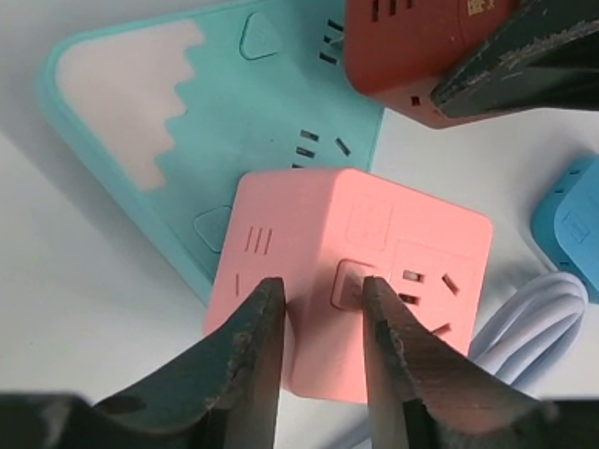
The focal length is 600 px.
- What's the range from the camera to the point at column 156, row 178 (centimeters)?
= 19.2
- Work out how much farther the point at column 593, row 384 lies from the camera than the point at column 173, row 136 does. Give it in centimeters.
= 9.5
- State how much farther from the camera the point at column 131, row 192 is than the point at column 292, row 222. Give it in centimeters.
= 2.7
